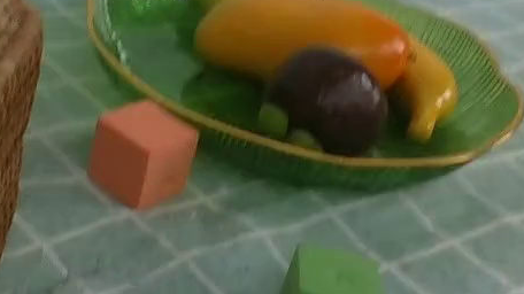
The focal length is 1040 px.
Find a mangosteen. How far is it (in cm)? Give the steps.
Location: (324, 110)
Edges: (268, 83), (385, 116)
Apparent span = sqrt((385 - 268)^2 + (116 - 83)^2) = 122 px
Actual span: about 6.0 cm
Distance from the camera = focal length * actual span / apparent span = 1040 * 6.0 / 122 = 51.1 cm
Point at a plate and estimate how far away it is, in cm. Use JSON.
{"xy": [140, 13], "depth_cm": 61.6}
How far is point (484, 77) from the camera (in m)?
0.60
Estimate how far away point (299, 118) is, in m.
0.51
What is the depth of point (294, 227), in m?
0.48
